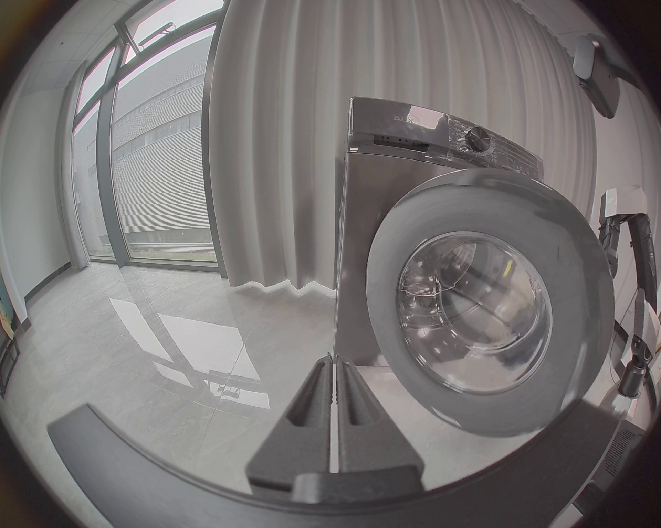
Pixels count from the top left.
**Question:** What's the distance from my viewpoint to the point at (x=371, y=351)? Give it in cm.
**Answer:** 59.4 cm

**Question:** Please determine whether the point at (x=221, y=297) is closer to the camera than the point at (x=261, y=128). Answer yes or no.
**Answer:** No

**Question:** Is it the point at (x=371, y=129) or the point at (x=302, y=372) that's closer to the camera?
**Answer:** The point at (x=371, y=129)

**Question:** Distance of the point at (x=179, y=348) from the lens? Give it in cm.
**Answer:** 63.0 cm

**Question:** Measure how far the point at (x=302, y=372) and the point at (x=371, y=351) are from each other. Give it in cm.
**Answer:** 27.7 cm

